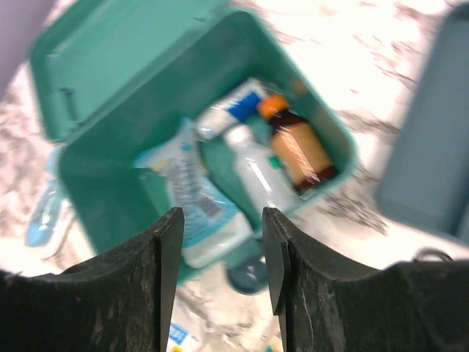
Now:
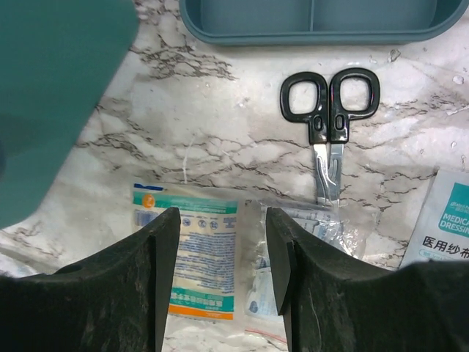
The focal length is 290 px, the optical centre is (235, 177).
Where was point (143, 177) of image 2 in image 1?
hidden
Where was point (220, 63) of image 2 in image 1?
[380, 222]
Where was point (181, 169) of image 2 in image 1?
hidden
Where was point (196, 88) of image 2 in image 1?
[357, 231]
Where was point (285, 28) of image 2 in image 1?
[435, 219]
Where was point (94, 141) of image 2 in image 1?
hidden
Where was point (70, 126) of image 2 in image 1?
hidden
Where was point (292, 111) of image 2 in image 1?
hidden
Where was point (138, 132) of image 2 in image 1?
hidden
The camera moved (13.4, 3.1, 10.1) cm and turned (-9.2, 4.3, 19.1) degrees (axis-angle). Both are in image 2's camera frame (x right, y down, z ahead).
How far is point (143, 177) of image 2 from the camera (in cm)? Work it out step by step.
In image 1: hidden, so can't triangulate
Depth by eye: about 22.4 cm
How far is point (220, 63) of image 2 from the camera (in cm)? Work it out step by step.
In image 1: (380, 222)
Lens distortion: small
Corrected for the turn = (380, 222) rotated by (9.2, -4.3, -19.1) degrees = (353, 131)
Disparity in x = 353 - 220 = 133 px
Pixels from centre = 353 - 235 = 118 px
Depth = (focal length * move right - pixels from centre * move ahead) / disparity = (290 * 13.4 - 118 * 10.1) / 133 = (3886 - 1191.8) / 133 = 2694.2 / 133 = 20.3 cm
